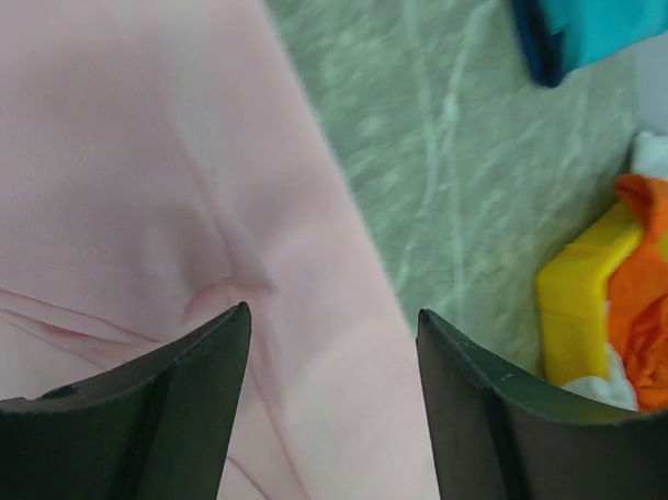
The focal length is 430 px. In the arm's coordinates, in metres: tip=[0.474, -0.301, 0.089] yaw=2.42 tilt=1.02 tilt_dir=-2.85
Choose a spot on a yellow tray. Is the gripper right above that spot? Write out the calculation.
Yellow tray: pixel (572, 284)
Going straight down, the gripper lands at: (236, 293)
Gap right in the image ≈ 0.290 m
Gap up in the image ≈ -0.011 m (measured parallel to the ground, though from here the point appears above the landing spot)
Image right, in the arm's axes = (cos(yaw), sin(yaw)) = (cos(2.42), sin(2.42)) = (-0.751, 0.661)
Image up, in the arm's axes = (-sin(yaw), cos(yaw)) = (-0.661, -0.751)
Move = gap right · image right + gap up · image up = 0.290 · (-0.751, 0.661) + (-0.011) · (-0.661, -0.751) = (-0.211, 0.200) m
Target = tip + move = (0.474, -0.301) + (-0.211, 0.200) = (0.263, -0.101) m
Length of the move = √((-0.211)² + 0.200²) = 0.291 m
Lined up (within 0.02 m)? 0.291 ≥ 0.02, so no
